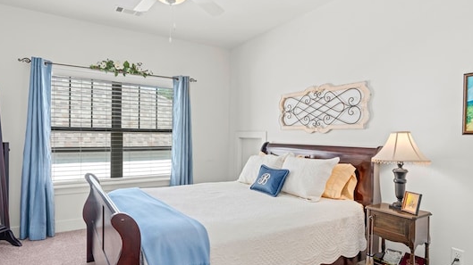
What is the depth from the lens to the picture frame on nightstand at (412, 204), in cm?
225.2
